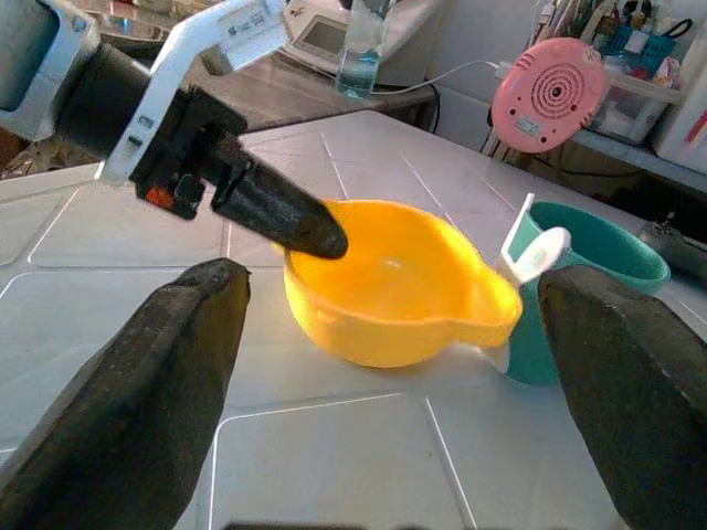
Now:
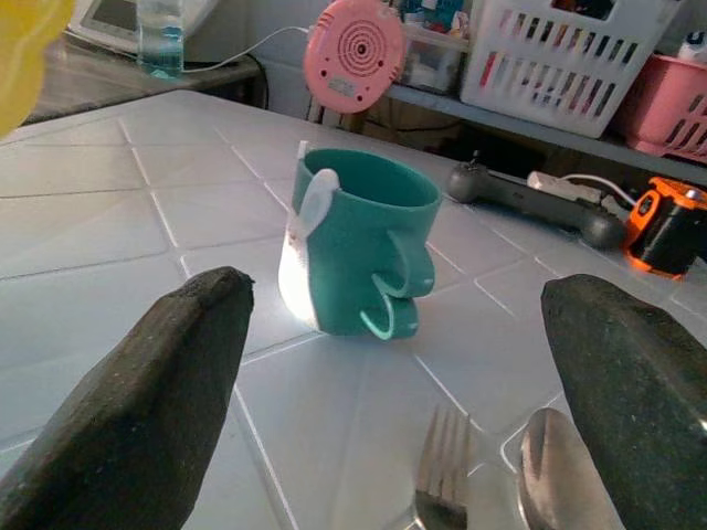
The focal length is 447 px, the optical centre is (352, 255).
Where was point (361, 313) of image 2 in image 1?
hidden
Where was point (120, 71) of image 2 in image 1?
[319, 88]
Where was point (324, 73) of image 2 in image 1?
[512, 112]
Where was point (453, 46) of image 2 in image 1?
[659, 97]
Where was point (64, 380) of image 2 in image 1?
[294, 366]
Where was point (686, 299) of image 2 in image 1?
out of view
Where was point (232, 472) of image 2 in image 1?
[429, 490]
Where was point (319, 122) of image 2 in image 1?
[492, 155]
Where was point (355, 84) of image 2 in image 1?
[542, 125]
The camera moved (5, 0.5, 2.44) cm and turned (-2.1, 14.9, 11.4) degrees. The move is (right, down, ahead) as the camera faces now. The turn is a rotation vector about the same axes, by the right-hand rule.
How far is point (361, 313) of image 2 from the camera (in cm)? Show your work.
In image 1: hidden, so can't triangulate
Depth by eye ≈ 23.8 cm
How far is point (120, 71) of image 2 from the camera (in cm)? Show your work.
In image 1: (319, 88)
Lens distortion: small
Without the rotation = (319, 88) rotated by (2.1, -14.9, -11.4) degrees = (158, 80)
Shift in x = 158 − 120 = 38 px
Pixels from centre = 158 − 352 = -194 px
Depth = (focal length × move right − pixels from centre × move ahead) / shift = (447 × 5 − (-194) × 2.44) / 38 = (2235 − (-473.36)) / 38 = 2708.36 / 38 = 71.3 cm
